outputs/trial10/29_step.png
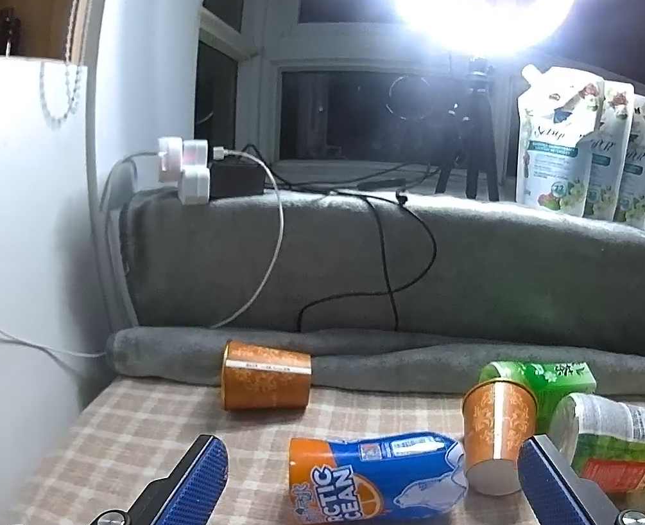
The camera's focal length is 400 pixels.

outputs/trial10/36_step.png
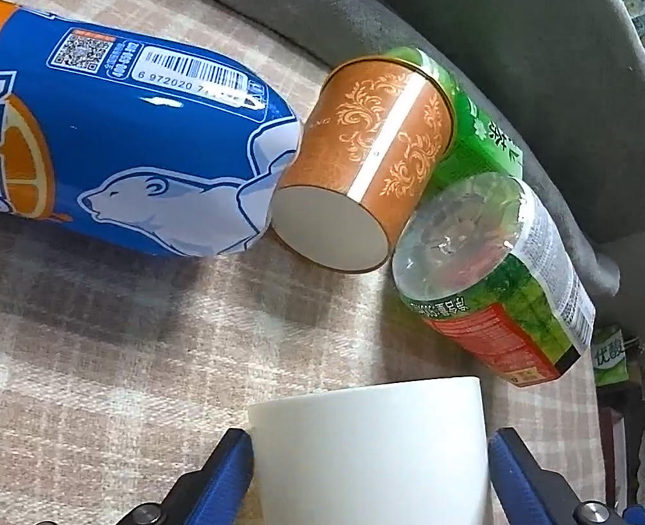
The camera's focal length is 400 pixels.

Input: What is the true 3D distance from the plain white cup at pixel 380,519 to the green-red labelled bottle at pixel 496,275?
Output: 104mm
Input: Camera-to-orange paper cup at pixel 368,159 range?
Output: 137mm
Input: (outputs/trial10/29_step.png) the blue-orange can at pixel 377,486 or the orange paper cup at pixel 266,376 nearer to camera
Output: the blue-orange can
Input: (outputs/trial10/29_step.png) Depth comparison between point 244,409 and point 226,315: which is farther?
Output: point 226,315
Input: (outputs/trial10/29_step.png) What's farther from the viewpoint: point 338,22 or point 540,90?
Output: point 338,22
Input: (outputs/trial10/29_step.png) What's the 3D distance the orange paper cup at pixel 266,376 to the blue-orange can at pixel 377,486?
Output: 160mm
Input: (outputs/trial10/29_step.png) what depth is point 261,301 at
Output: 451mm
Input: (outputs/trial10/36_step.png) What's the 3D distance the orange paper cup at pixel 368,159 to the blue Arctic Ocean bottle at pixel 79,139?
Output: 94mm
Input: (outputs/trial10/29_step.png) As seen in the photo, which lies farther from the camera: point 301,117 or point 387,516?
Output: point 301,117
